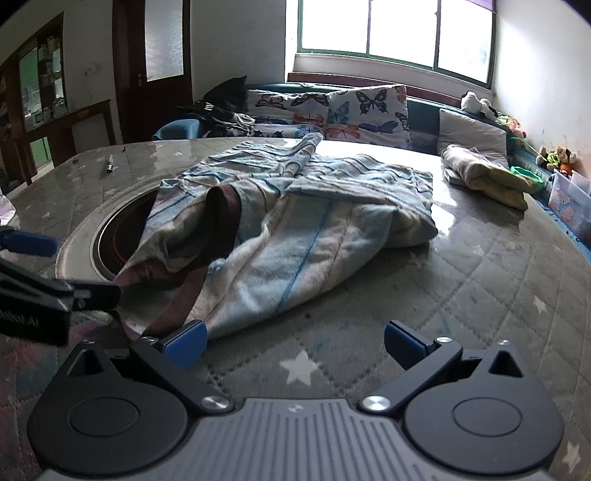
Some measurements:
Say which is nearer to the lens: the surface at (334, 145) or the folded yellowish cloth @ (484, 174).
the folded yellowish cloth @ (484, 174)

Along the viewing direction, how far away is the surface at (340, 361), in cm?
15.4 cm

What distance separates the surface at (358, 45) from the camera, in cm?
203.6 cm

Give me the direct distance from the surface at (317, 174) to the folded yellowish cloth @ (484, 174). Use cm.
28.2 cm

What depth does the camera see the surface at (400, 108) at, in cm?
156.6 cm

Could you estimate how far the surface at (112, 127) is from the camera, in cm?
205.7 cm

Is it the case that the surface at (433, 294) is closer to the camera than the surface at (317, 174)?
yes

Work out how far the surface at (334, 145) is from the surface at (400, 108). Use cm.
145.6 cm

